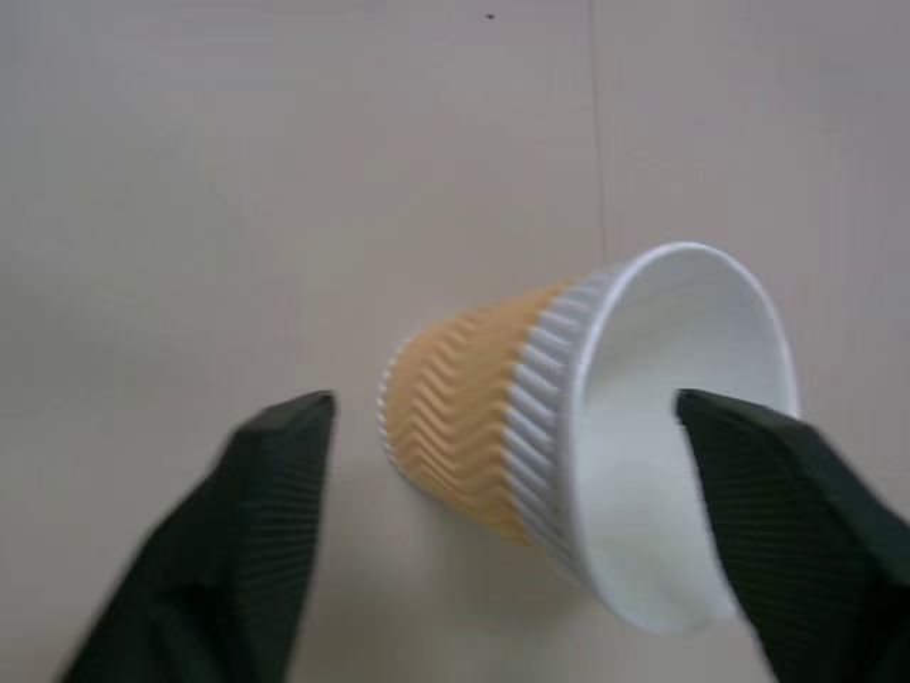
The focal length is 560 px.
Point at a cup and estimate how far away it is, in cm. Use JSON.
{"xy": [526, 409], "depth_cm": 10.4}
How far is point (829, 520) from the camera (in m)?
0.063
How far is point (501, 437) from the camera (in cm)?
11.1
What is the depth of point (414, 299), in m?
0.169
